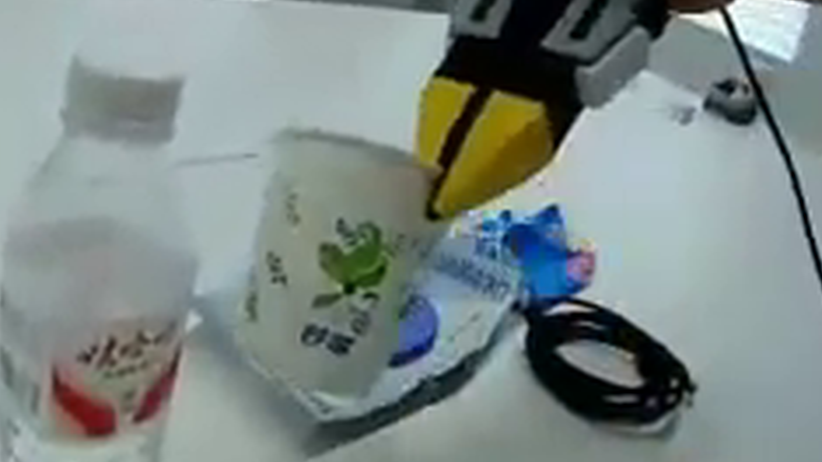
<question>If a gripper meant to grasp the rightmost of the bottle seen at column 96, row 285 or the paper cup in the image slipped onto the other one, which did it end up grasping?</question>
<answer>the bottle</answer>
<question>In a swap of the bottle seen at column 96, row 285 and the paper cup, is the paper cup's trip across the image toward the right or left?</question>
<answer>left</answer>
